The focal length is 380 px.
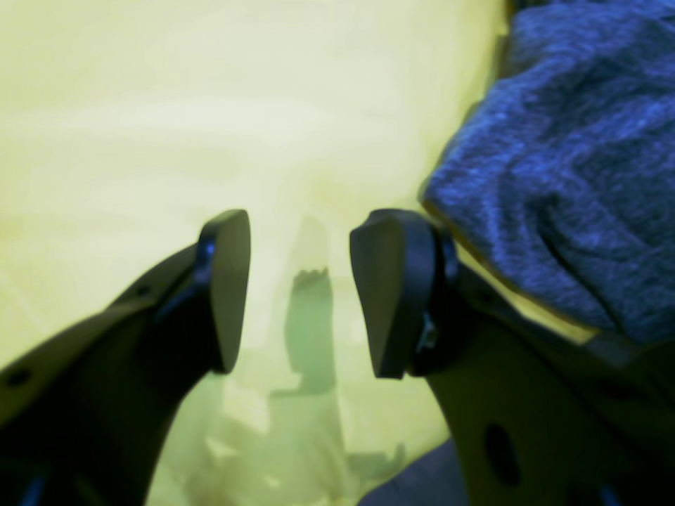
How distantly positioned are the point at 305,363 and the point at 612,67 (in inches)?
7.29

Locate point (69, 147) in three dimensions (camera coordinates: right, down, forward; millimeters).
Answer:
(-107, -42, 148)

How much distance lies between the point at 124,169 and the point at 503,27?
7.45 inches

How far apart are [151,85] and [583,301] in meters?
0.214

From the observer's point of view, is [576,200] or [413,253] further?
[576,200]

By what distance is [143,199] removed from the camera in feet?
0.512

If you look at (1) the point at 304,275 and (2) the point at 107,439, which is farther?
(1) the point at 304,275

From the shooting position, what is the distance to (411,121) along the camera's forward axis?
7.20 inches

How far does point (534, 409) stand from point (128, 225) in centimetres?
15.5

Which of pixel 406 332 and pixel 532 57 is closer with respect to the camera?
pixel 406 332

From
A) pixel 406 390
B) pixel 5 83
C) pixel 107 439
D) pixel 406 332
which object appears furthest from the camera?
pixel 406 390

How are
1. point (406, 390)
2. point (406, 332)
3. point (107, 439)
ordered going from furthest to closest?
point (406, 390)
point (406, 332)
point (107, 439)

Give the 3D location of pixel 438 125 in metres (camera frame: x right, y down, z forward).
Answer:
(0.048, -0.061, 0.186)

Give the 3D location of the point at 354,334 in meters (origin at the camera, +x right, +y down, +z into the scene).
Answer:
(0.008, 0.039, 0.183)

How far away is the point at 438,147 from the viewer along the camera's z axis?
0.187 metres

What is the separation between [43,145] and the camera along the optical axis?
0.477 ft

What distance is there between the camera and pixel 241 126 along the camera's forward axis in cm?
16.4

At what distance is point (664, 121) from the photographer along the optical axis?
16.8cm

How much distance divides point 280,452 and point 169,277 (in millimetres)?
130

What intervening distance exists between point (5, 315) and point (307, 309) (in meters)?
0.123

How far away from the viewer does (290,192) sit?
171 millimetres

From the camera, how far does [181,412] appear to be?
165 millimetres

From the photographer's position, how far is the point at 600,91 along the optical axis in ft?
0.553
